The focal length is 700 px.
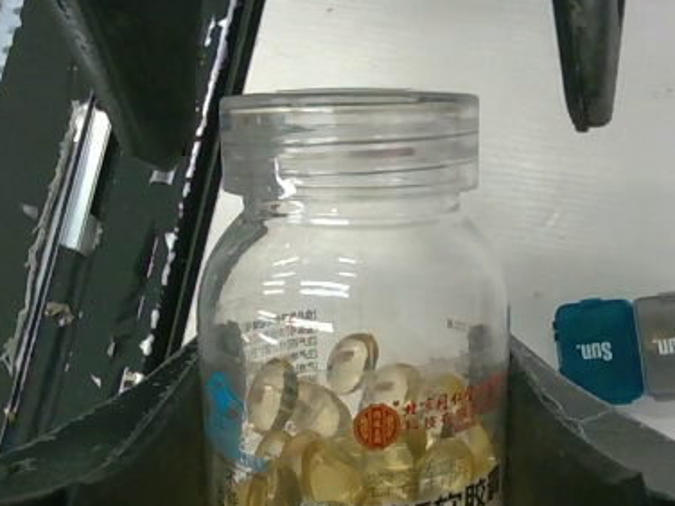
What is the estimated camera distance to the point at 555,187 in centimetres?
29.7

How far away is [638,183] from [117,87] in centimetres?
24.1

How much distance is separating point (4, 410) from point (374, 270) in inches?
11.41

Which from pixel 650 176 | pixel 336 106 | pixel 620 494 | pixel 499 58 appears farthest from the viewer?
pixel 499 58

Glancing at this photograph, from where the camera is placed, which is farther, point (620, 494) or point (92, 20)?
point (92, 20)

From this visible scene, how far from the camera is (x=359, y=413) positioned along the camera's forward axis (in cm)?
9.3

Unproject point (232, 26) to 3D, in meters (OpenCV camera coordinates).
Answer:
(-0.051, -0.110, 0.343)

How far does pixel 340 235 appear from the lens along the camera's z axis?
3.72 inches

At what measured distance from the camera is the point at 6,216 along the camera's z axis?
345mm

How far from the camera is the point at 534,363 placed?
117 mm

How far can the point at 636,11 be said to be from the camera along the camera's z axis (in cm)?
30.3

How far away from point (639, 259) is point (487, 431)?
0.211m

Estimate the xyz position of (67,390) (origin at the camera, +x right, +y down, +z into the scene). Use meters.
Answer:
(-0.124, 0.063, 0.326)

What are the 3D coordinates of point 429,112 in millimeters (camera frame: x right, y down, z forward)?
(12, -19, 93)

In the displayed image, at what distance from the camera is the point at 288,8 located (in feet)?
1.115

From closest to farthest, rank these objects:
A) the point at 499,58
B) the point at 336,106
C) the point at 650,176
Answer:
1. the point at 336,106
2. the point at 650,176
3. the point at 499,58

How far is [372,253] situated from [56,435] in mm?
47

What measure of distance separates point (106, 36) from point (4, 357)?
0.266m

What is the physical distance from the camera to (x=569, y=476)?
81 millimetres

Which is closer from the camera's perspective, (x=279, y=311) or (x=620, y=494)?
(x=620, y=494)

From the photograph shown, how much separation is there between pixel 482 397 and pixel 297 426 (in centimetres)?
2.7

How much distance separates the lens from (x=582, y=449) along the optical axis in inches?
3.20

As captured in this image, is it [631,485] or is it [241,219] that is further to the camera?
[241,219]
